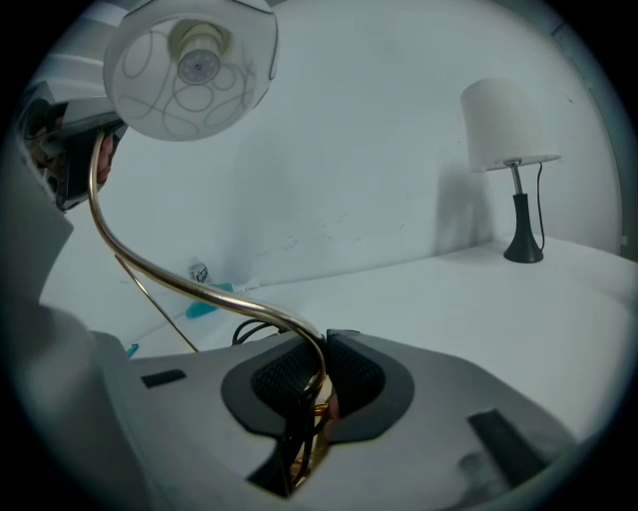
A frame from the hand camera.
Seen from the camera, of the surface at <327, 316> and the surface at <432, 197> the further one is the surface at <432, 197>.
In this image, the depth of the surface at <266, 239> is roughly 0.51 m.
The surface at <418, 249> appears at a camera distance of 0.39 m.
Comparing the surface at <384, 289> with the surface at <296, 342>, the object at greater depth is the surface at <384, 289>.
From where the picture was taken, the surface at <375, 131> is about 0.34 m away.
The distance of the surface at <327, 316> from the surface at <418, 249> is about 0.32 m.
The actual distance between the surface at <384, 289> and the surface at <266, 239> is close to 0.41 m.
